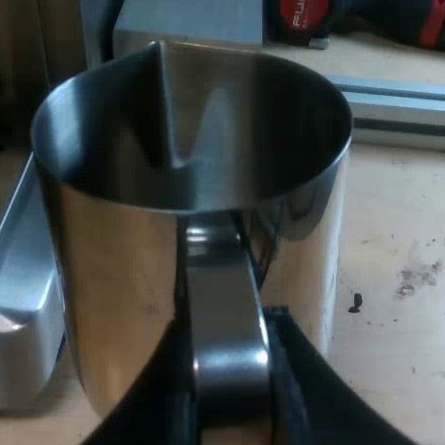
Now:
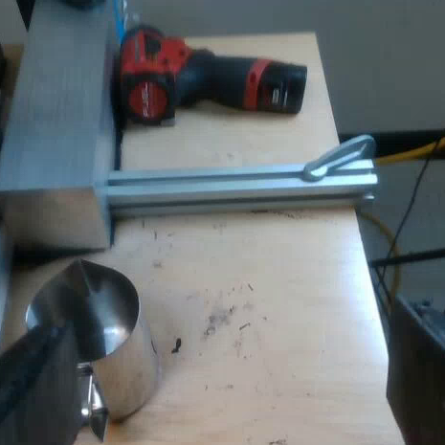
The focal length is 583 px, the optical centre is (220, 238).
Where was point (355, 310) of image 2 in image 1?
out of view
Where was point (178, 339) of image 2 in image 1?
[357, 294]
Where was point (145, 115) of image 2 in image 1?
[295, 25]
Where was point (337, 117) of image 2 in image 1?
hidden
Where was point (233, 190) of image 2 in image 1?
[431, 109]
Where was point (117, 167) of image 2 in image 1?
hidden
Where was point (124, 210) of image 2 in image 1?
hidden
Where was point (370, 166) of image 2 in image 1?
out of view
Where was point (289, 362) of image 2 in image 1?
out of view
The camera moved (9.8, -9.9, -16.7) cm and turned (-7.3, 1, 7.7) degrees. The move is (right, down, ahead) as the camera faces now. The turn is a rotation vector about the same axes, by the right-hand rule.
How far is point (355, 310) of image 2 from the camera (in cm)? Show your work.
In image 1: out of view, so can't triangulate
Estimated depth ~ 47.9 cm
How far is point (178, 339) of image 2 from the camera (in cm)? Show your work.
In image 1: (357, 294)
Lens distortion: small
Without the rotation = (357, 294) rotated by (7.3, -1, -7.7) degrees = (347, 202)
Parallax in x = 347 - 178 = 169 px
Pixels from centre = 347 - 220 = 127 px
Depth = (focal length * move right - pixels from centre * move ahead) / parallax = (583 * 9.8 - 127 * (-16.7)) / 169 = (5713.4 - (-2120.9)) / 169 = 7834.3 / 169 = 46.4 cm
